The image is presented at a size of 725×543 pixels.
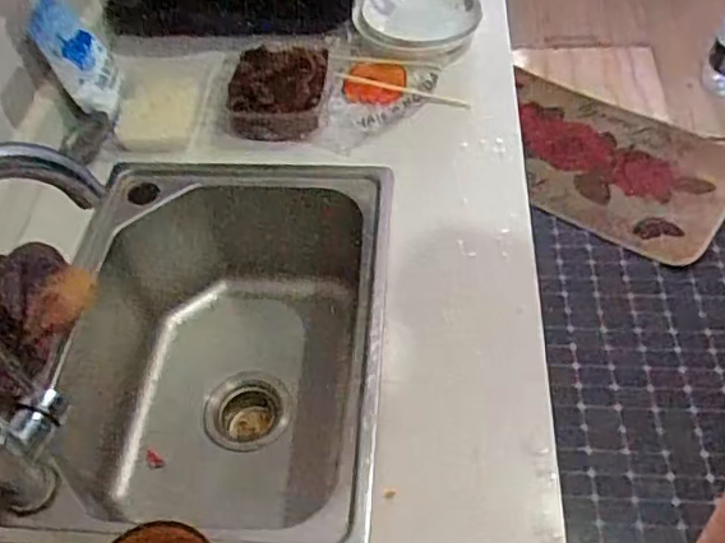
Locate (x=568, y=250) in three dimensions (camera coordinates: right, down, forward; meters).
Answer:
(0.501, -0.051, 1.783)

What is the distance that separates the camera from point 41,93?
0.881 metres

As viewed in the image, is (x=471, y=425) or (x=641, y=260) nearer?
(x=471, y=425)

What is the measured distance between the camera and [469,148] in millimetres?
915

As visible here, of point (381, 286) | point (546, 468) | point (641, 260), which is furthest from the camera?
point (641, 260)

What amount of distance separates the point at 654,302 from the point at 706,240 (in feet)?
0.769

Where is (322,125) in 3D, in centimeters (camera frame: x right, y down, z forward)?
(-5.1, -18.4, 92.1)

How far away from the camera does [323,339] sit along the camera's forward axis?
942 millimetres

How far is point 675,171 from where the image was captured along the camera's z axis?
1914mm

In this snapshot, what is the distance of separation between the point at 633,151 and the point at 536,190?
1.003ft

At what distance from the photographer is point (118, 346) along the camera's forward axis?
93.1 centimetres

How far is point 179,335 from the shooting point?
0.970 meters

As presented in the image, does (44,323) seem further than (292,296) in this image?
No

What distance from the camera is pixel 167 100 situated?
961mm

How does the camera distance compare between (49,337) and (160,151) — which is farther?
(160,151)

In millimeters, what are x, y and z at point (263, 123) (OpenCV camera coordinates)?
(-124, -185, 913)

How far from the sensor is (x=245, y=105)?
35.77 inches

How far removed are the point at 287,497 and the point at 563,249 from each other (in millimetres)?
1167

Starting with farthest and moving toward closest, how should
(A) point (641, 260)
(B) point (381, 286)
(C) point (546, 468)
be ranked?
(A) point (641, 260) > (B) point (381, 286) > (C) point (546, 468)

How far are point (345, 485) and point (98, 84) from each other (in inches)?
24.10

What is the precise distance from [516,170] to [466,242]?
0.145m

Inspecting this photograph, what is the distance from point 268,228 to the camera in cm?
93.1

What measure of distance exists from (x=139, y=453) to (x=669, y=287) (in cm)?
130.8
